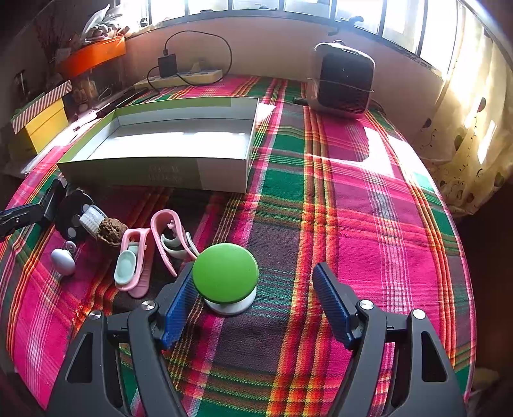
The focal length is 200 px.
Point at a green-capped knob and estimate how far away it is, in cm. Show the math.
Pixel: (226, 272)
Endpoints: (191, 273), (259, 273)
Size in the image = 259 - 191 = 68 px
True size ≈ 3.4 cm
Distance from the camera = focal length * true size / size in the image = 200 * 3.4 / 68 = 10.0 cm
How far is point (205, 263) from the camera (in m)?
0.096
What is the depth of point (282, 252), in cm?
13.7
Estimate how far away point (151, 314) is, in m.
0.065
